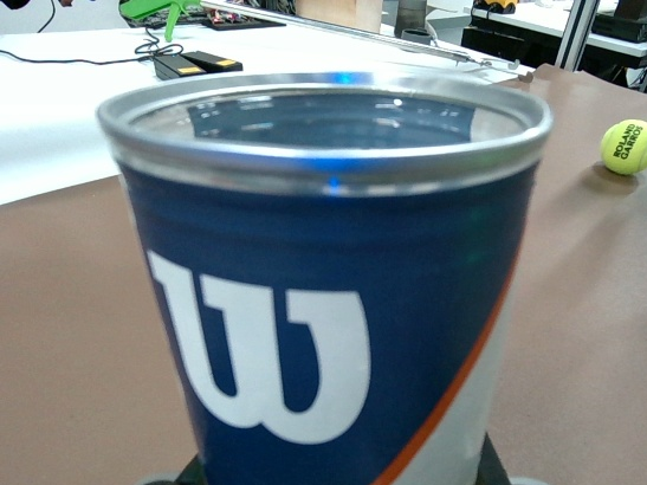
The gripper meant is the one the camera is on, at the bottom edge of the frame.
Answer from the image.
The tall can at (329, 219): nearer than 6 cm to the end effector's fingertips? No.
